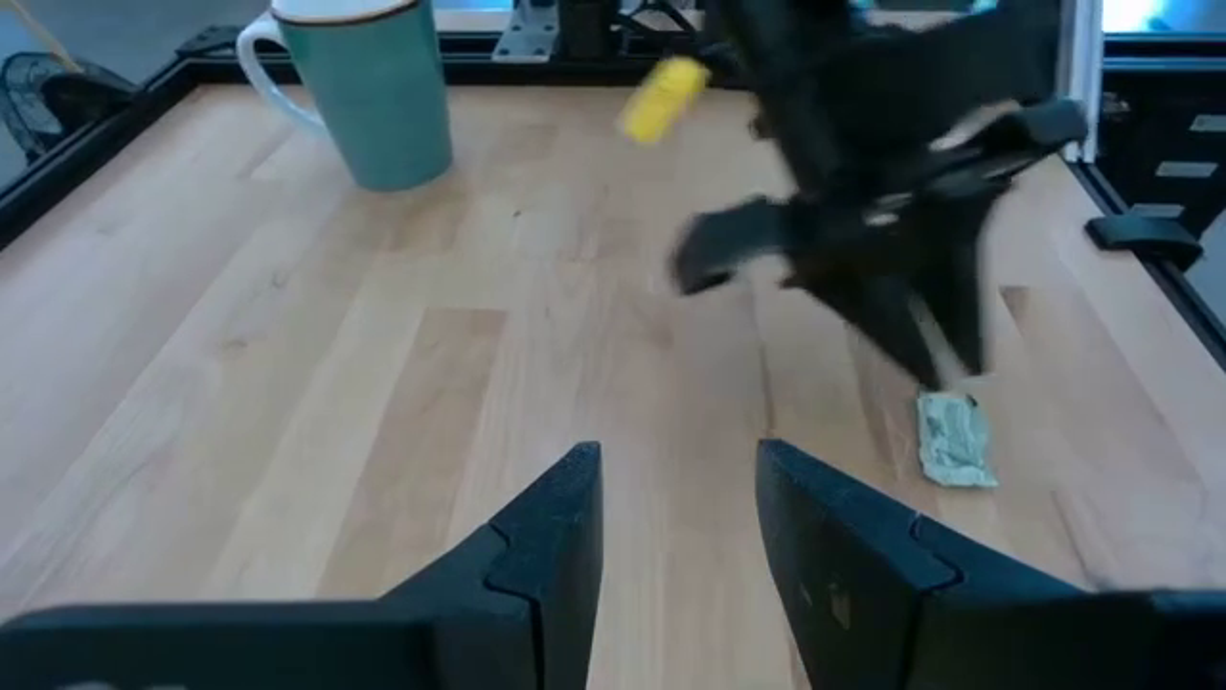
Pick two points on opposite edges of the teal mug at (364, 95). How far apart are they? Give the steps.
Physical size ≈ 12.7 cm
Endpoints: (265, 95), (445, 95)
Size in pixels = 445 - 265 = 180 px
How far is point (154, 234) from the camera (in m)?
0.416
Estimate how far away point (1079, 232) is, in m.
0.386
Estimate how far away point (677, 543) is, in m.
0.257
